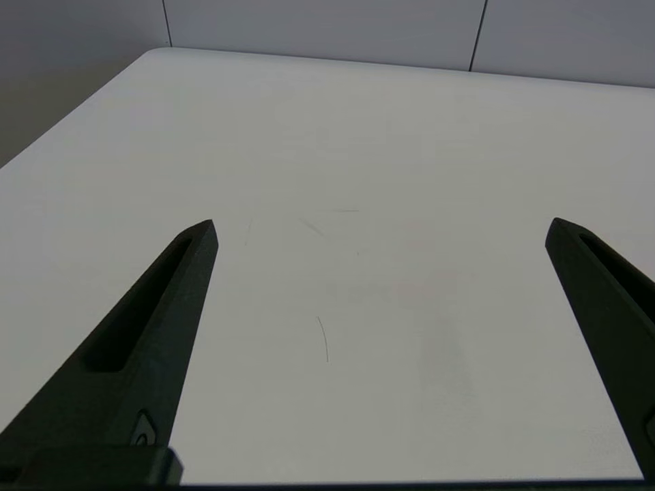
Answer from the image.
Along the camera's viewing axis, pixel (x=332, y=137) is 42.8 cm out.
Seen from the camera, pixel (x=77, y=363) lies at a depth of 7.7 cm.
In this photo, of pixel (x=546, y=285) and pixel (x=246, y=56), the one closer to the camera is pixel (x=546, y=285).
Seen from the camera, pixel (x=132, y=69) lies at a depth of 54.0 cm.
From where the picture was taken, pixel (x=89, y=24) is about 58.6 cm away.
